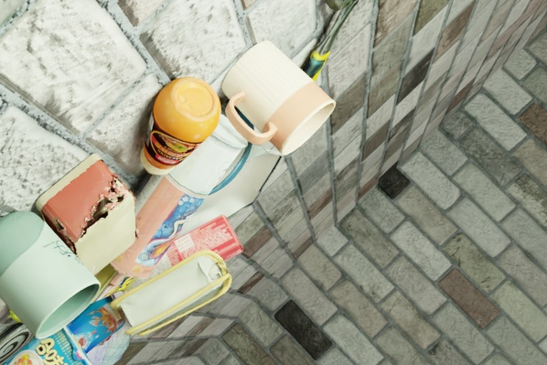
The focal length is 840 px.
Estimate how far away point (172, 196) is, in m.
0.956
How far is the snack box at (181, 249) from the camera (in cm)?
126.5
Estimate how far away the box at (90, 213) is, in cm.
90.5
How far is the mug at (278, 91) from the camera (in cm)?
95.2
